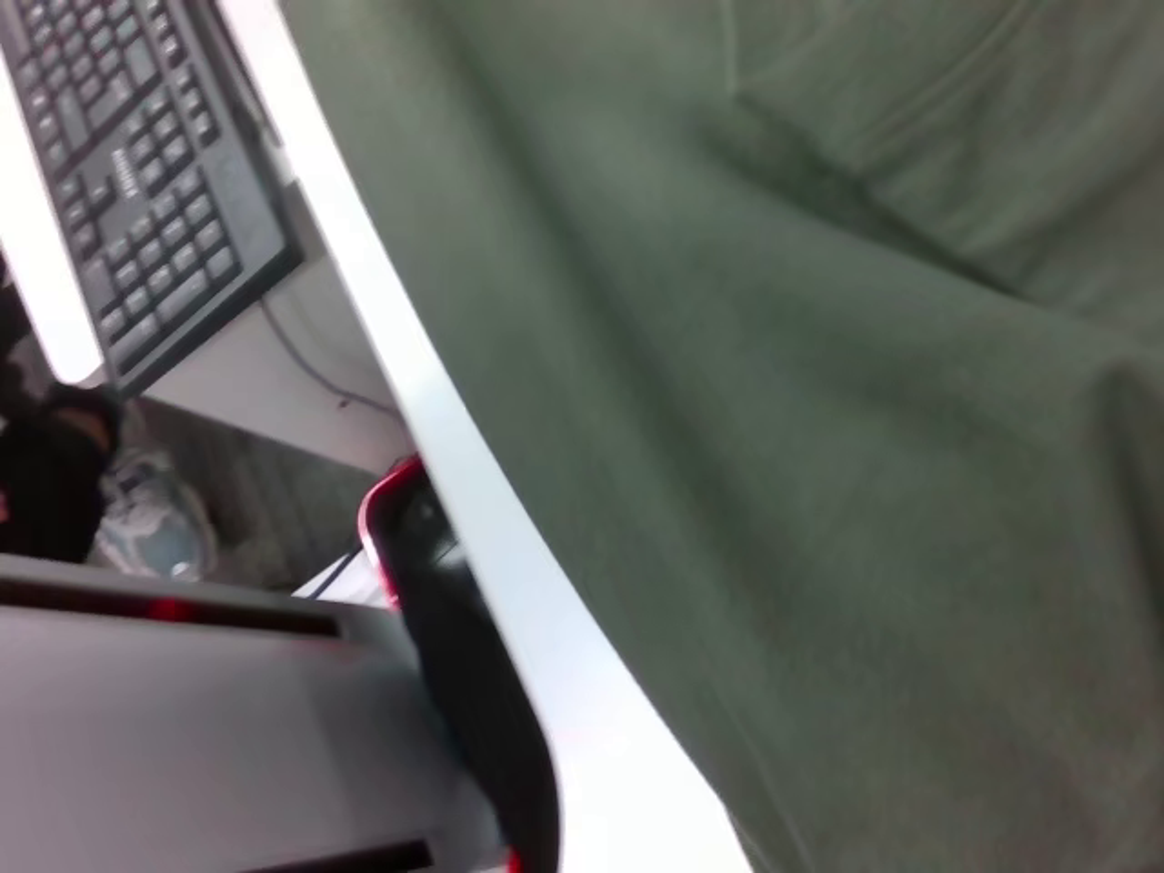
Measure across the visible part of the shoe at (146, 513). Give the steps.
Physical size ~ 10.0 cm
Edge pixels: (107, 510), (208, 520)
Apparent size = sqrt((208 - 107)**2 + (520 - 510)**2) = 101 px
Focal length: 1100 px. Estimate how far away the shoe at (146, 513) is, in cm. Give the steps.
Distance from the camera = focal length * physical size / apparent size = 1100 * 10.0 / 101 = 108.9 cm
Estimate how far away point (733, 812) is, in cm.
22.6
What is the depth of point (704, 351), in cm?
24.5
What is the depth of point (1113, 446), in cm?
20.3
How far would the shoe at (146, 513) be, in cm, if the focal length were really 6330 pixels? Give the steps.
Distance from the camera = focal length * physical size / apparent size = 6330 * 10.0 / 101 = 626.7 cm
